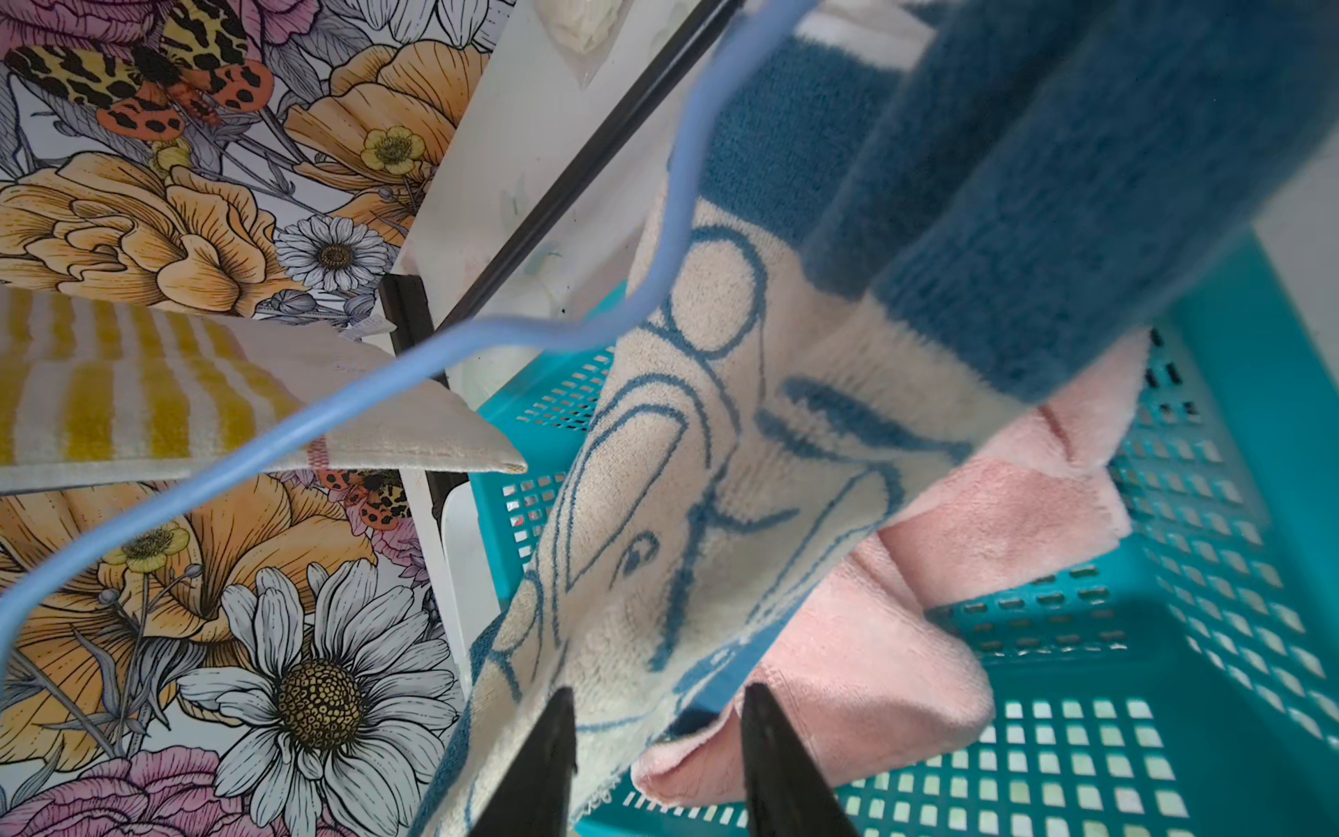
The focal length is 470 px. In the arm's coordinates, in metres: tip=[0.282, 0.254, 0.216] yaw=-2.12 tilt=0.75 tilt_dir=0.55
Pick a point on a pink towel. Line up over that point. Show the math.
Pink towel: at (978, 522)
Spot straight below the gripper: (888, 507)
Offset right in the image ≈ 0.036 m
Offset up in the image ≈ 0.001 m
Image right, in the arm's axes = (cos(yaw), sin(yaw)) = (cos(-2.12), sin(-2.12)) = (-0.522, -0.853)
Image up, in the arm's axes = (-sin(yaw), cos(yaw)) = (0.853, -0.522)
Move = offset right × image right + offset up × image up = 0.036 × (-0.522, -0.853) + 0.001 × (0.853, -0.522) = (-0.018, -0.031) m
Goal = tip + move = (0.282, 0.254) + (-0.018, -0.031) = (0.264, 0.223) m
Length of the move = √((-0.018)² + (-0.031)²) = 0.036 m
Lined up to begin with (within 0.02 m)? 0.036 ≥ 0.02, so no
